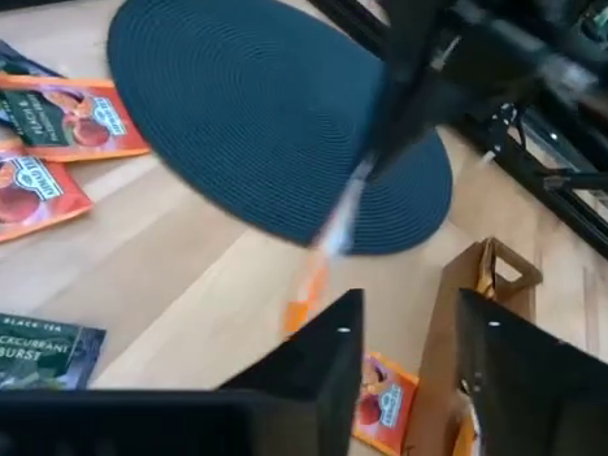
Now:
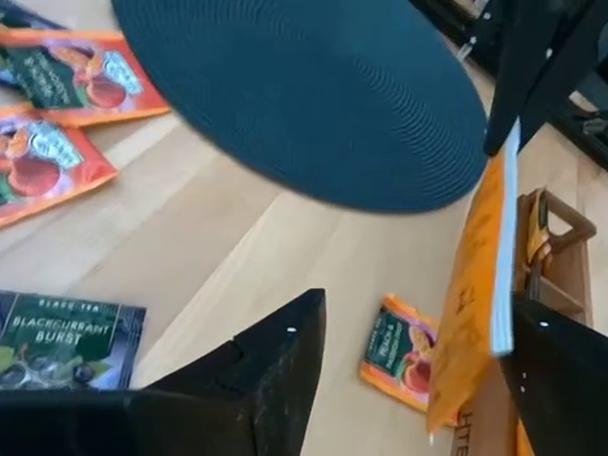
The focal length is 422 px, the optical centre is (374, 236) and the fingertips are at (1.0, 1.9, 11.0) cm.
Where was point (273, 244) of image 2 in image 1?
[234, 278]
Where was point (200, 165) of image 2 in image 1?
[174, 202]
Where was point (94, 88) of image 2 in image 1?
[80, 129]
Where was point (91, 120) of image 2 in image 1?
[74, 157]
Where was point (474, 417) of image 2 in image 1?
[415, 449]
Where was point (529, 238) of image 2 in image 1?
[478, 281]
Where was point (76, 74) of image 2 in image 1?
[65, 116]
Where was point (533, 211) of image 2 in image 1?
[483, 256]
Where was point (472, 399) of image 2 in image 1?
[413, 432]
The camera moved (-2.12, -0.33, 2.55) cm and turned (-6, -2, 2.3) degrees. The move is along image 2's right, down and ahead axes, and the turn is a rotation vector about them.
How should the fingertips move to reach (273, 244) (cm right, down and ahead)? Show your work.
Match in image 1: (234, 278)
Lens distortion: small
Corrected for the turn = (234, 278) rotated by (6, 2, -2.3) degrees = (252, 239)
Parallax in x = 252 − 273 = -21 px
Pixels from centre = 252 − 374 = -122 px
Depth = (focal length × move right − pixels from centre × move ahead) / parallax = (422 × (-2.12) − (-122) × 2.55) / (-21) = (-894.64 − (-311.1)) / (-21) = -583.54 / (-21) = 27.8 cm
Right of the camera = (x − centre x) × depth / focal length = (273 − 374) × 27.8 / 422 = -6.7 cm
Down from the camera = (y − centre y) × depth / focal length = (244 − 236) × 27.8 / 422 = 0.5 cm
From the fingertips = (right, down, depth) − fingertips = (-6.7, 0.5, 27.8) − (1.0, 1.9, 11.0) = (-7.7, -1.4, 16.8) cm
Would the fingertips close on that exact spot? no
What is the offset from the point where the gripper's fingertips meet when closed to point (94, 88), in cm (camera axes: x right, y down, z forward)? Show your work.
Match in image 1: (80, 129)
Lens distortion: small
Corrected for the turn = (80, 129) rotated by (6, 2, -2.3) degrees = (88, 96)
Parallax in y = 96 − 88 = 8 px, too small to triangulate
Estimated depth ≈ 25.6 cm
Right of the camera ≈ -17.2 cm
Down from the camera ≈ -9.1 cm
From the fingertips = (right, down, depth) − fingertips = (-17.2, -9.1, 25.6) − (1.0, 1.9, 11.0) = (-18.2, -11.0, 14.6) cm
Would the fingertips close on that exact spot? no
